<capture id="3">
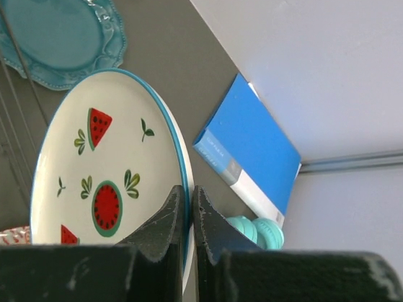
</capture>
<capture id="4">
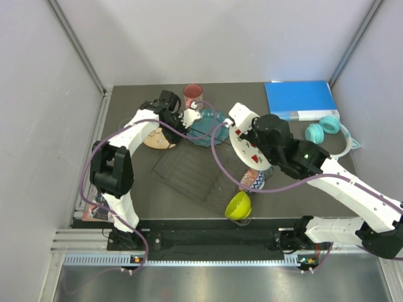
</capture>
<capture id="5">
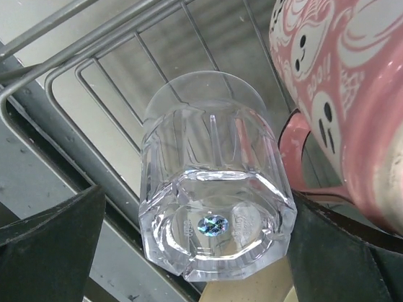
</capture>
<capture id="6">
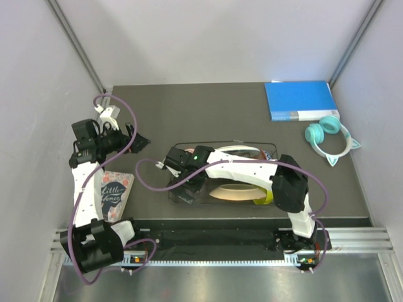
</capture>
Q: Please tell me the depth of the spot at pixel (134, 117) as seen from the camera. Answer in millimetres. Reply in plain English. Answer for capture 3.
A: Close to 191 mm.
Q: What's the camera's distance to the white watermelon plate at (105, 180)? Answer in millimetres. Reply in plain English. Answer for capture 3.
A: About 214 mm.
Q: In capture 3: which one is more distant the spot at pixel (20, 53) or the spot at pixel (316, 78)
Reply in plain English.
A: The spot at pixel (316, 78), I'd say.
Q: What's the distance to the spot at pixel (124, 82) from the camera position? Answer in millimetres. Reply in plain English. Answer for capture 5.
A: Estimated at 196 mm.
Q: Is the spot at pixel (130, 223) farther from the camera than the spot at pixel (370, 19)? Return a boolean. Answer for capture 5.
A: True
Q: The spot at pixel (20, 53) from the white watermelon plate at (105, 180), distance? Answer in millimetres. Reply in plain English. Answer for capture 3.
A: roughly 269 mm
